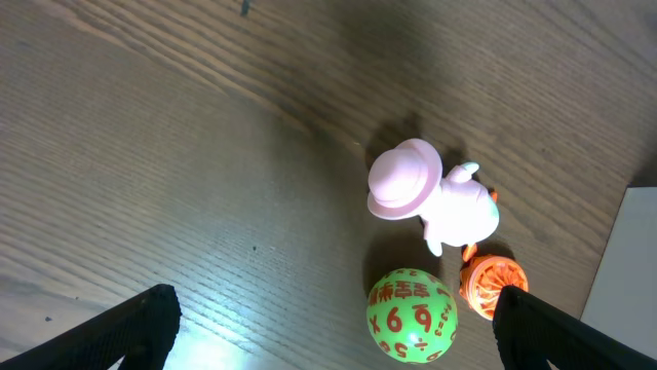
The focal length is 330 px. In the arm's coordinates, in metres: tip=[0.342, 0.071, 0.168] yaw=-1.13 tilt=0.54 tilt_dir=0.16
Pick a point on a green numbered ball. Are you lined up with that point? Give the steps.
Green numbered ball: at (412, 304)
Going straight down, the gripper lands at: (293, 240)
Gap right in the picture ≈ 0.076 m
Gap up in the picture ≈ -0.037 m
Picture right, in the arm's axes = (cos(yaw), sin(yaw)) = (cos(-1.13), sin(-1.13)) = (0.427, -0.904)
Picture up, in the arm's axes = (-sin(yaw), cos(yaw)) = (0.904, 0.427)
Move = gap right × picture right + gap up × picture up = 0.076 × (0.427, -0.904) + (-0.037) × (0.904, 0.427) = (-0.001, -0.085) m
New position = tip + move = (0.342, 0.071) + (-0.001, -0.085) = (0.341, -0.014) m
Length of the move = √((-0.001)² + (-0.085)²) = 0.085 m
Lined up (within 0.02 m)? 0.085 ≥ 0.02, so no
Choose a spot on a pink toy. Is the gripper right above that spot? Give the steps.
Pink toy: at (453, 201)
Going straight down, the gripper lands at: (293, 240)
Gap right in the picture ≈ 0.117 m
Gap up in the picture ≈ 0.032 m
Picture right, in the arm's axes = (cos(yaw), sin(yaw)) = (cos(-1.13), sin(-1.13)) = (0.427, -0.904)
Picture up, in the arm's axes = (-sin(yaw), cos(yaw)) = (0.904, 0.427)
Move = gap right × picture right + gap up × picture up = 0.117 × (0.427, -0.904) + 0.032 × (0.904, 0.427) = (0.079, -0.092) m
New position = tip + move = (0.342, 0.071) + (0.079, -0.092) = (0.421, -0.021) m
Length of the move = √(0.079² + (-0.092)²) = 0.121 m
Lined up (within 0.02 m)? 0.121 ≥ 0.02, so no
